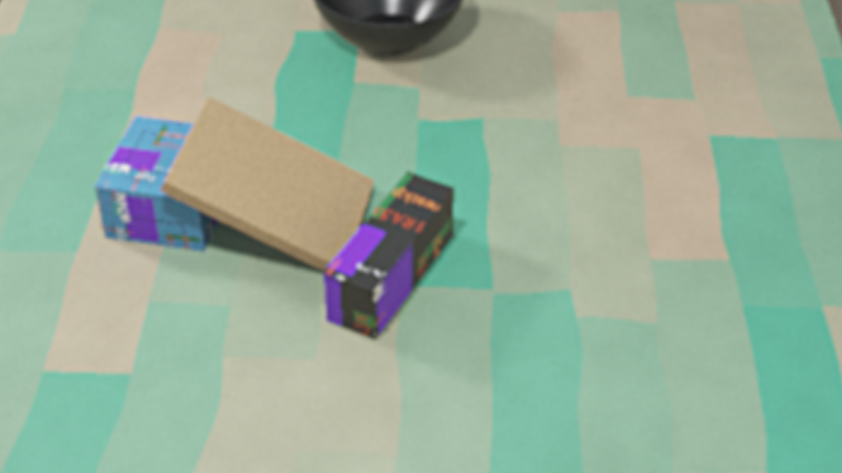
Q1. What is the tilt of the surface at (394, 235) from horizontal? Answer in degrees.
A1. 1 deg

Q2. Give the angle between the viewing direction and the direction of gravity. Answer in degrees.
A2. 47 deg

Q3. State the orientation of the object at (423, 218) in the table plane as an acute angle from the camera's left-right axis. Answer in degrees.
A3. 62 deg

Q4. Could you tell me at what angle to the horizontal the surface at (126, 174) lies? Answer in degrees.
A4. 0 deg

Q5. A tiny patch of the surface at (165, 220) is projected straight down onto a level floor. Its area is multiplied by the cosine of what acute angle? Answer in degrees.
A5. 90 deg

